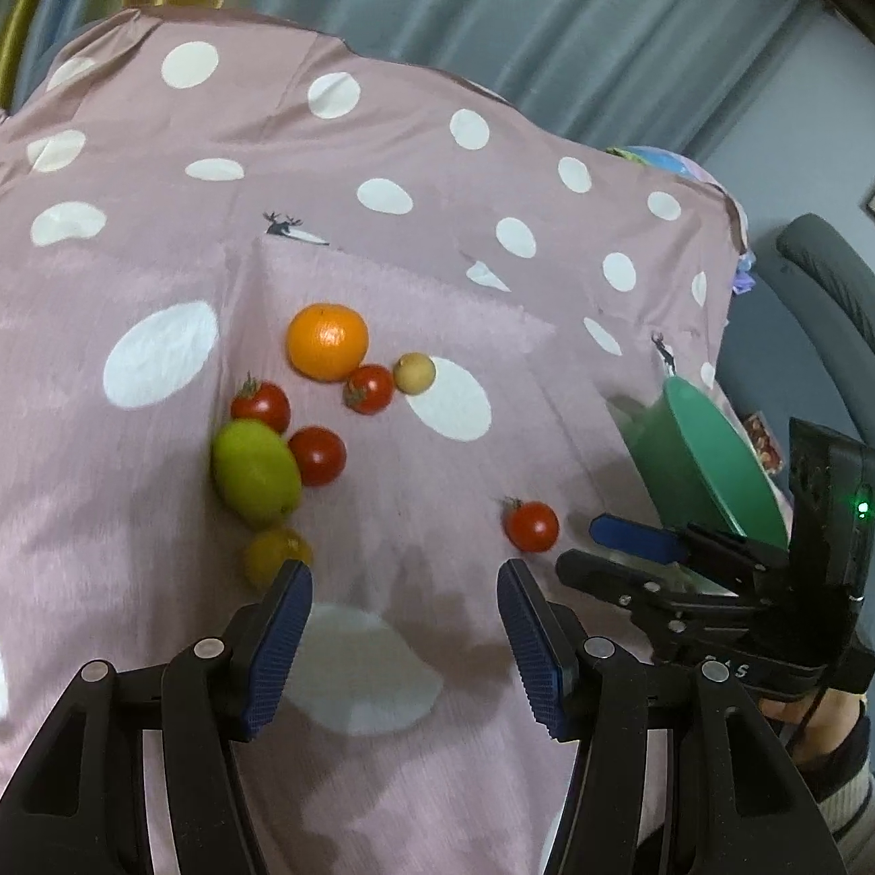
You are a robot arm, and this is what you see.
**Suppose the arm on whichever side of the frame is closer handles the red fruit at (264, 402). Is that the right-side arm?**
No

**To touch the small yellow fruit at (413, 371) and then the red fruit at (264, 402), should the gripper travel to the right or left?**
Left

